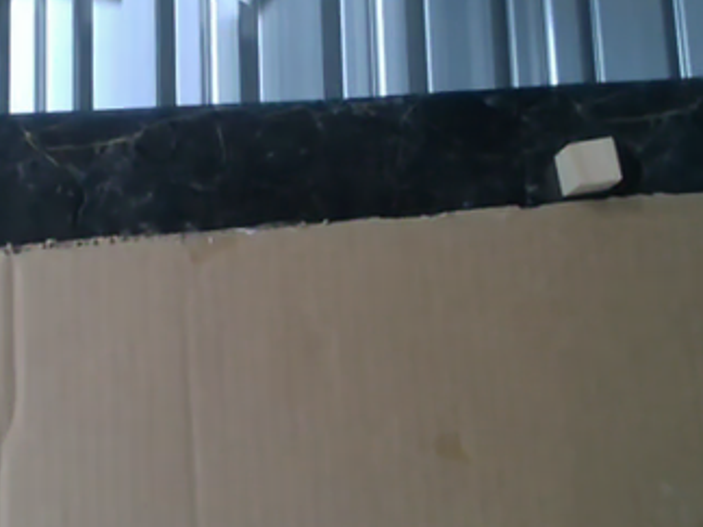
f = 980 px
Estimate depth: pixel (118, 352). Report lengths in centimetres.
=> 42.8 centimetres
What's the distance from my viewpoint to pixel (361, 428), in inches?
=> 16.9 inches
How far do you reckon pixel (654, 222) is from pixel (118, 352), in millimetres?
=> 247 millimetres
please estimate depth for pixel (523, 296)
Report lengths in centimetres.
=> 44.9 centimetres
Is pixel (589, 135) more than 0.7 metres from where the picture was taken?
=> No
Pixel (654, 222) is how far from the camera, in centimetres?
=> 46.2 centimetres
